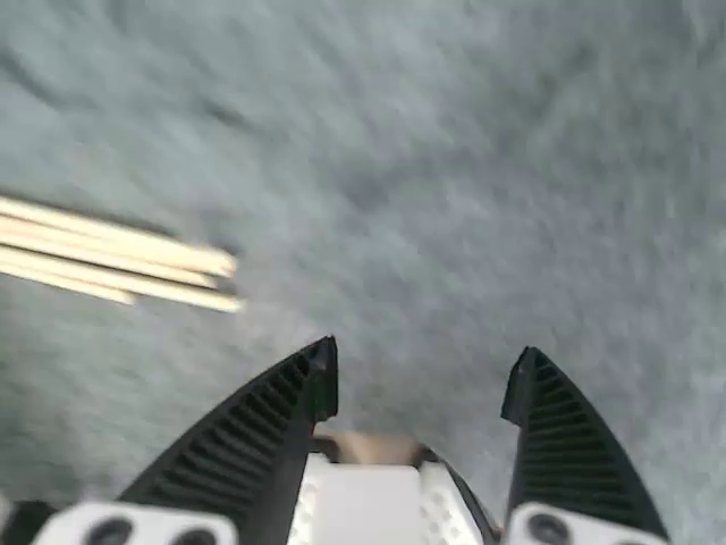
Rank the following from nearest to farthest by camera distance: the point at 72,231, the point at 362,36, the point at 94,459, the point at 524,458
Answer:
the point at 524,458
the point at 362,36
the point at 72,231
the point at 94,459

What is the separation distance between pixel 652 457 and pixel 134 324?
0.788 feet

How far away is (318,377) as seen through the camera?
11.2 cm

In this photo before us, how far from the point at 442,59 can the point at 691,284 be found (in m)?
0.13

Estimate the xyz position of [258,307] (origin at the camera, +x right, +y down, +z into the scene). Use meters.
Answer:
(-0.049, 0.014, 0.214)

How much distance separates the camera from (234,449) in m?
0.09

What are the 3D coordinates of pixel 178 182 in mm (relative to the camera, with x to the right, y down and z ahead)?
(-76, -35, 199)

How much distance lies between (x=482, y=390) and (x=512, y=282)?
2.03 inches

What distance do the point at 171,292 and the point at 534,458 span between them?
16.7 cm

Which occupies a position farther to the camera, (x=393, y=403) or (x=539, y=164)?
(x=393, y=403)

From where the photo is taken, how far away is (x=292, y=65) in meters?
0.18

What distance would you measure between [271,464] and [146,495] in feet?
0.07

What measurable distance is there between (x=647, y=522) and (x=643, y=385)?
16.6cm

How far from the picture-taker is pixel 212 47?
0.18 metres

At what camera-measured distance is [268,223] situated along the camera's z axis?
20.1 centimetres

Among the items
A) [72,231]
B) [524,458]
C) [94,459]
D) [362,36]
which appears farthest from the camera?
[94,459]

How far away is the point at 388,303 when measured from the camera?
21.2cm

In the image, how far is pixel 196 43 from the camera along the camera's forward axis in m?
0.18

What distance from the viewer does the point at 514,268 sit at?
205 millimetres

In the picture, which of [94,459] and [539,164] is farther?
[94,459]

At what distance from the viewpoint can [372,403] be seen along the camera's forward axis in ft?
0.75

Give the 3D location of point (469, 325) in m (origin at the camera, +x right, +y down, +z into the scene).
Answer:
(0.039, 0.022, 0.214)

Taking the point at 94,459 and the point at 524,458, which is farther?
the point at 94,459
